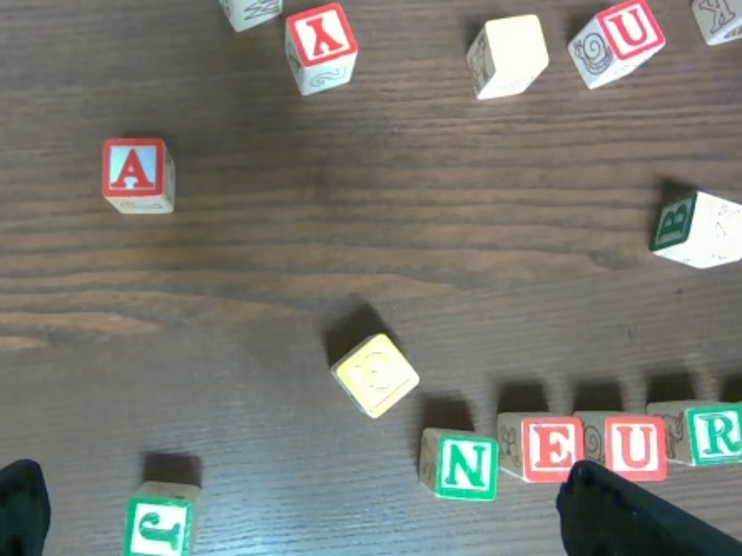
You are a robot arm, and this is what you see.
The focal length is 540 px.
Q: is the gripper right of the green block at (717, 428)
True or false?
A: false
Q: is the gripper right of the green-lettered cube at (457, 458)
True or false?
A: false
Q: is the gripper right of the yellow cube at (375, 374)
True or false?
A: false
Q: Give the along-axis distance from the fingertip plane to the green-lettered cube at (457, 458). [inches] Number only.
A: 5.0
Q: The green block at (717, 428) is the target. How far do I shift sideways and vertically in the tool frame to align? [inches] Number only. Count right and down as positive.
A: (7.9, 3.8)
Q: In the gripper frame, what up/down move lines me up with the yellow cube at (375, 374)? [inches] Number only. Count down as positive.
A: 2.9
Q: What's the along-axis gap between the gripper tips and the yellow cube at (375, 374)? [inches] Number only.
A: 5.8
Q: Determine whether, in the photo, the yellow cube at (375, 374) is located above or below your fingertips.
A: above
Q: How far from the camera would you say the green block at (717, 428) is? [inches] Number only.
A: 10.2
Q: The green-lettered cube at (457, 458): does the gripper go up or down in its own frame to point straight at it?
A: down
